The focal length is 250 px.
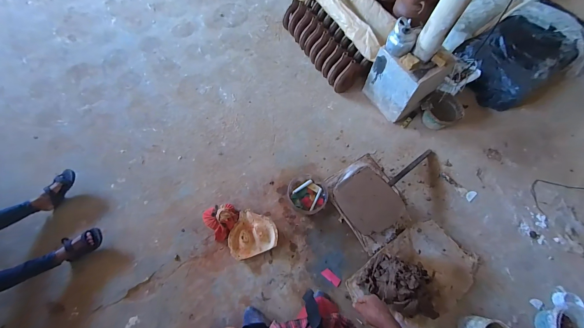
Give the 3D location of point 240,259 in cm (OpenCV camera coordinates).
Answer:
(-28.1, 51.9, 134.6)

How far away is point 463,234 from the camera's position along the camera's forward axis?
1.44 meters

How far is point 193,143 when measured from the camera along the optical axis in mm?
1611

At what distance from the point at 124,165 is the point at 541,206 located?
2599 mm

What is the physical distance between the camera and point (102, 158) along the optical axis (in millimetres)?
1519

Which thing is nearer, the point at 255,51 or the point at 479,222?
the point at 479,222

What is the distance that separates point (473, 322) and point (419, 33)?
1.52 meters

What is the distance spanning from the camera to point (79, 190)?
4.725ft

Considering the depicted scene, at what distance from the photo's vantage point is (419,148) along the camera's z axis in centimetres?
166.3

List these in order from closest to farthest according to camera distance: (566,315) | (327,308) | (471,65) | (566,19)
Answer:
(327,308), (566,315), (471,65), (566,19)

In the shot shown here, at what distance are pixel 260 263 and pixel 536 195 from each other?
1.78 metres

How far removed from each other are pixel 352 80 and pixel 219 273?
149.6 centimetres

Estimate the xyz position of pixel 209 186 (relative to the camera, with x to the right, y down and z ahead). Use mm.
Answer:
(-511, 139, 1531)

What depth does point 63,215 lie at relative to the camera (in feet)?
4.67

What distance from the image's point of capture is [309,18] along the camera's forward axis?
1810mm

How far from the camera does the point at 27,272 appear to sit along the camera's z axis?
1.20 meters

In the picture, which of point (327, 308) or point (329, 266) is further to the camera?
point (329, 266)

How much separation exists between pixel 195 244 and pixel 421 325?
127.2 centimetres

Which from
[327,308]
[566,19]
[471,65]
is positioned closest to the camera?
[327,308]

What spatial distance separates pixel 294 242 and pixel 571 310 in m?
1.37

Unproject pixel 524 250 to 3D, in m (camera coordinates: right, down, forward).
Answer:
(1.338, 0.497, 1.423)

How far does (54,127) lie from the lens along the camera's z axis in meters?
1.54

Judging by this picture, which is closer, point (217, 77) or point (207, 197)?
point (207, 197)
